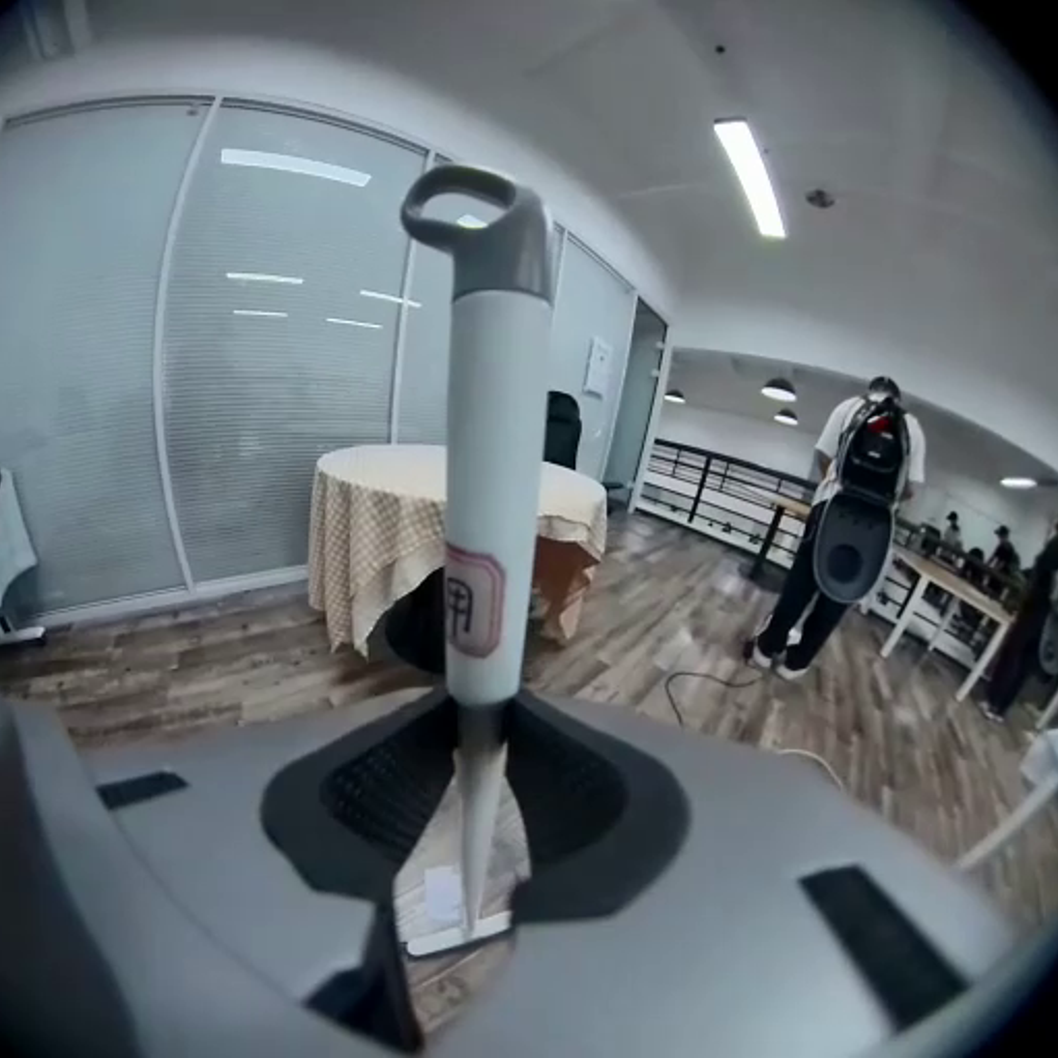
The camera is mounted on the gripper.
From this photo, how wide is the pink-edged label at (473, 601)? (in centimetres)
1.6
